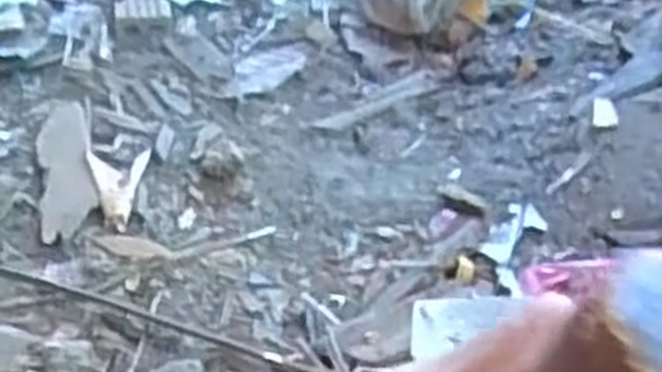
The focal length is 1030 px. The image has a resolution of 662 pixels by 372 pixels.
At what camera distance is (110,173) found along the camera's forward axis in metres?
1.034

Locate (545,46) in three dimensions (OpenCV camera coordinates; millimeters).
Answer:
(242, -156, 1160)

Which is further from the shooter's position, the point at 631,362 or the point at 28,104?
the point at 28,104

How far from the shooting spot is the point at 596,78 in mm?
1085

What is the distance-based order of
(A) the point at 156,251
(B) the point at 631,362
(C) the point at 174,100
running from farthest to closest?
(C) the point at 174,100 > (A) the point at 156,251 > (B) the point at 631,362

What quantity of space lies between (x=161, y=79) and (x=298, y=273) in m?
0.335

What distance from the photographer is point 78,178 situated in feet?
3.381

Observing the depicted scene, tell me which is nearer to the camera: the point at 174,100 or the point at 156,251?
the point at 156,251

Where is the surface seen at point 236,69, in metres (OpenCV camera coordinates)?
(-0.105, -0.130, 1.163)

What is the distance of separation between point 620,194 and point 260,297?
1.103 ft

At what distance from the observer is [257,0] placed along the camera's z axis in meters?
1.274

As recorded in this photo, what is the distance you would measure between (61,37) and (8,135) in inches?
6.70

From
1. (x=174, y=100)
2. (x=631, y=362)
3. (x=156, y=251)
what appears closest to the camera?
(x=631, y=362)

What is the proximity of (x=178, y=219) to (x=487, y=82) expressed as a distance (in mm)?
376

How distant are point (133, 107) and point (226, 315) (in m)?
0.329

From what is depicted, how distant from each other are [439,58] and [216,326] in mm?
455

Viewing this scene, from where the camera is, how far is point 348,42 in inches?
47.32

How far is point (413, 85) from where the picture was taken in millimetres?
1141

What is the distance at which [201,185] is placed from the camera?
1029 millimetres

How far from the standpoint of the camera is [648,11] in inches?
45.31

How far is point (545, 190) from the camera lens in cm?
94.9

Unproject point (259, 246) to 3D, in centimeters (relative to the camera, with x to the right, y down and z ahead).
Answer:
(-6.6, 5.6, 96.0)
